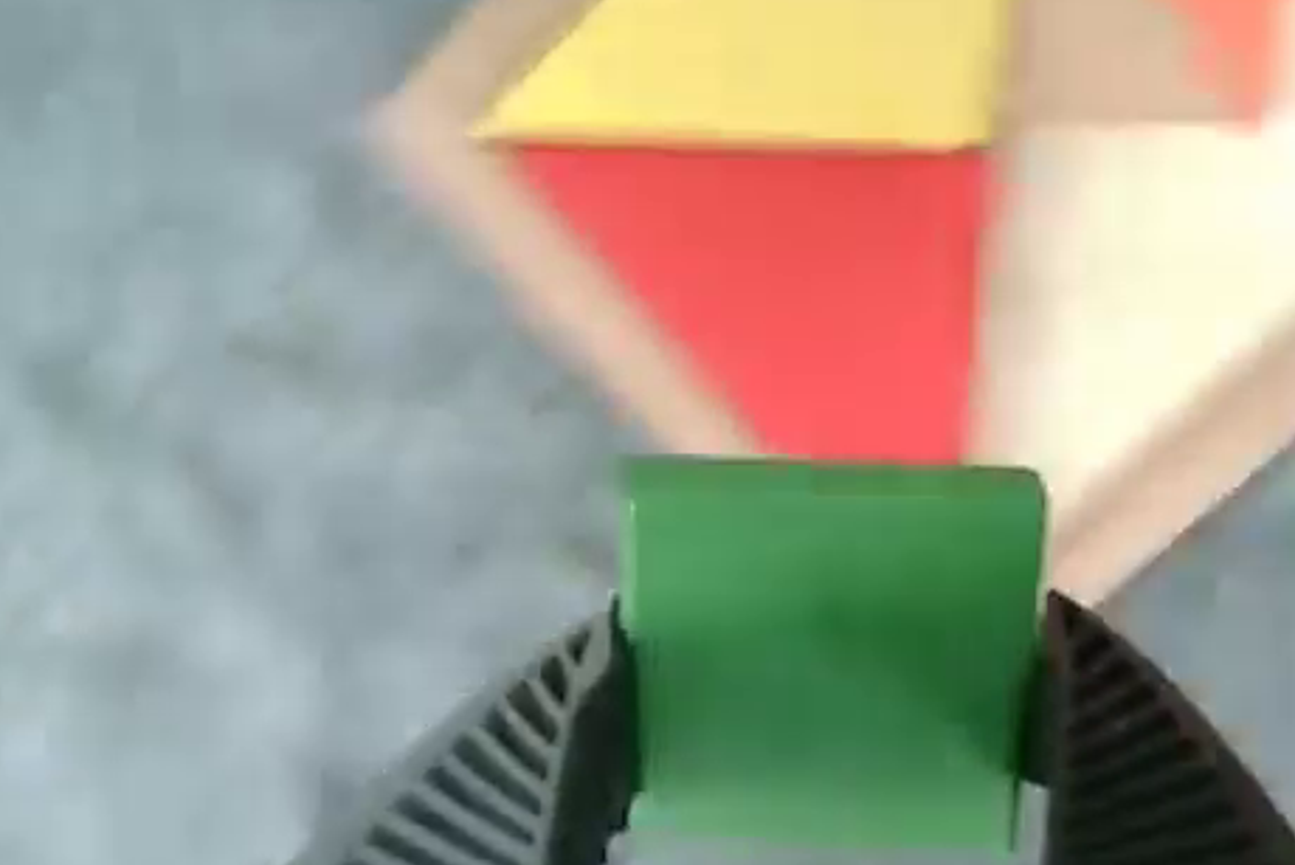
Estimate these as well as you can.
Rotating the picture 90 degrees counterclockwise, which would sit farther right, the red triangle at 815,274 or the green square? the green square
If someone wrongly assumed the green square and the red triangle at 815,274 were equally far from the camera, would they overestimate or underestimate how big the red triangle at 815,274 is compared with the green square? underestimate
